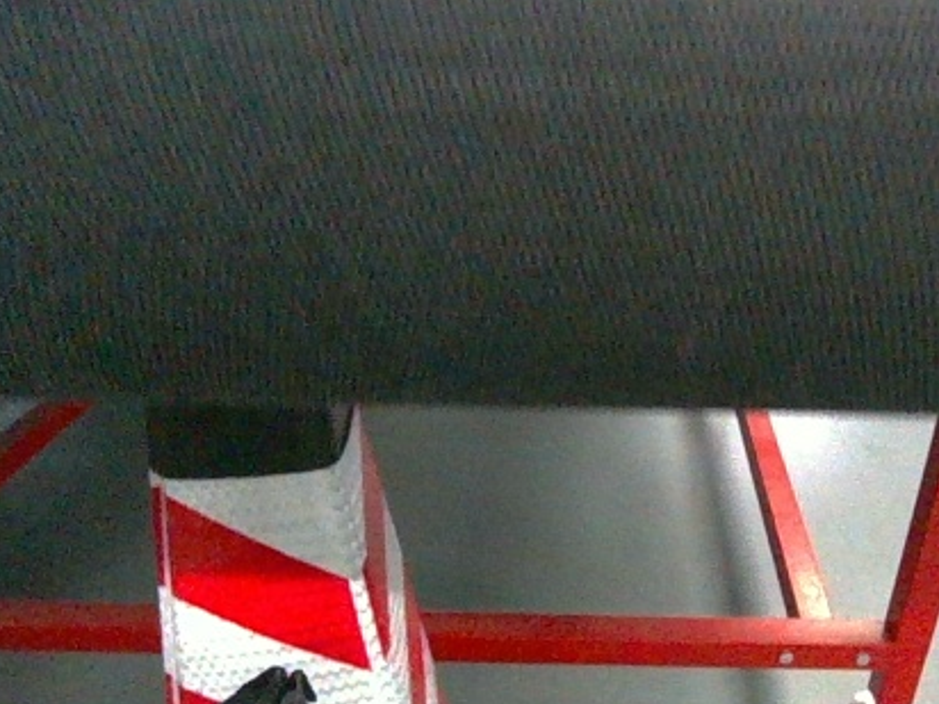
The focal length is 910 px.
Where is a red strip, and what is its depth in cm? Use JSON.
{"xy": [240, 579], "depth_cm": 53.4}
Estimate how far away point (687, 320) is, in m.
0.121
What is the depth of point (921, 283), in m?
0.120
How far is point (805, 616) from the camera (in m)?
1.048
